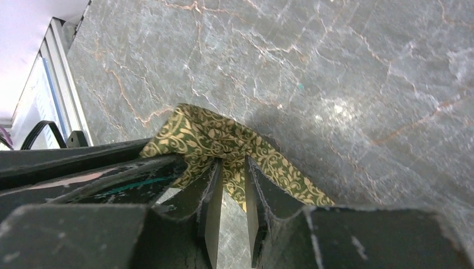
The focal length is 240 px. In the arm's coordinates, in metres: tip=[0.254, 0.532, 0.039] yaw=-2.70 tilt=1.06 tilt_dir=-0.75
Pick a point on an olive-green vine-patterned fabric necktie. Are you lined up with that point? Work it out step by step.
Olive-green vine-patterned fabric necktie: pixel (199, 134)
Spot straight below the gripper: (233, 162)
Offset right in the picture ≈ 0.005 m (measured in the arm's xy plane; from this camera angle, the point appears left of the landing spot)
Offset up in the picture ≈ 0.015 m
Picture right, in the arm's axes = (cos(yaw), sin(yaw)) = (cos(-2.70), sin(-2.70)) = (-0.904, -0.427)
Picture up, in the arm's axes = (-sin(yaw), cos(yaw)) = (0.427, -0.904)
Move = offset right × picture right + offset up × picture up = 0.005 × (-0.904, -0.427) + 0.015 × (0.427, -0.904) = (0.002, -0.016) m
New position = tip + move = (0.254, 0.532) + (0.002, -0.016) = (0.256, 0.516) m
Length of the move = √(0.002² + (-0.016)²) = 0.016 m
Lined up (within 0.02 m)? 0.016 < 0.02, so yes
